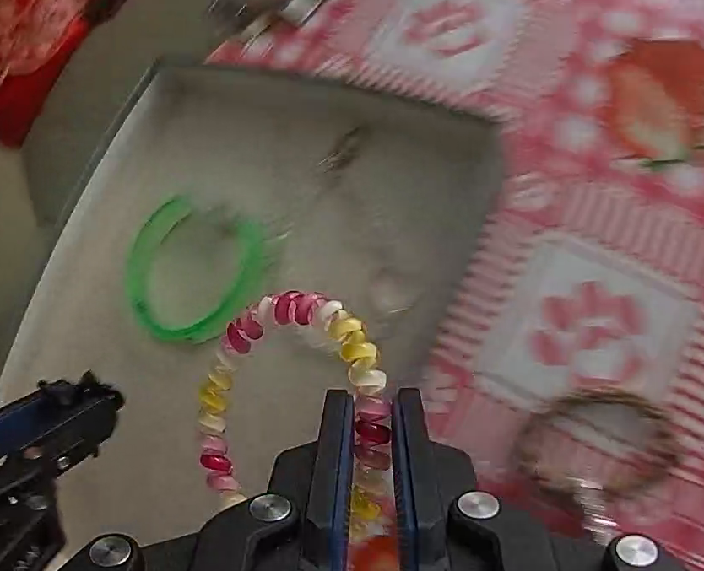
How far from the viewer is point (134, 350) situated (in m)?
0.253

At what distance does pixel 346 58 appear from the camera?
0.270 meters

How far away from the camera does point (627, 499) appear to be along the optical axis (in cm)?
16.5

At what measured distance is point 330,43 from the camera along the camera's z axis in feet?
0.913

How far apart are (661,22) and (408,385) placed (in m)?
0.225

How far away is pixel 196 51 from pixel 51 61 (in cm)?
27.2

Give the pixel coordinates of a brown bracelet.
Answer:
(598,448)

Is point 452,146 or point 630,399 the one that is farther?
point 452,146

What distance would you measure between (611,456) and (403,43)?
0.745 ft

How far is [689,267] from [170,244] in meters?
0.249

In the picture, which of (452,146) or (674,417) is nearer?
(674,417)

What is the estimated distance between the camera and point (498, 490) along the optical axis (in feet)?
0.601

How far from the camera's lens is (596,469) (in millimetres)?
172

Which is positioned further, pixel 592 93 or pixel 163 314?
pixel 163 314

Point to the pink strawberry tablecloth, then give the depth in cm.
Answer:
(678, 174), 19.0 cm

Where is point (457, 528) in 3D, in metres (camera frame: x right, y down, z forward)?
(0.016, 0.037, 0.071)

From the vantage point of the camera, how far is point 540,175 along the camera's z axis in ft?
0.697

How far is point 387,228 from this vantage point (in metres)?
0.223

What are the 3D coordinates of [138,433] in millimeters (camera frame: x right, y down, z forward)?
(-108, 75, 239)
